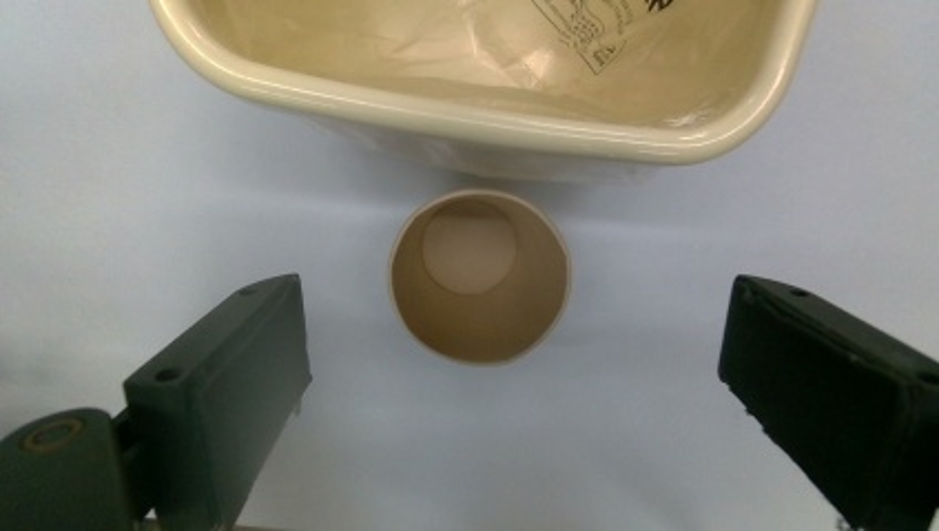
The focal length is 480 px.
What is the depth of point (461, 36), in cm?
24.4
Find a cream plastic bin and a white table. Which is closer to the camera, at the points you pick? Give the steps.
Cream plastic bin: pixel (477, 125), depth: about 11.9 cm
White table: pixel (131, 200), depth: about 25.7 cm
Compare the depths: 11.9 < 25.7
Answer: cream plastic bin
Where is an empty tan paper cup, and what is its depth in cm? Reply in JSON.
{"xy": [479, 275], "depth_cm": 26.9}
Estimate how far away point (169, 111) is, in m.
0.249
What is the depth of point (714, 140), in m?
0.122
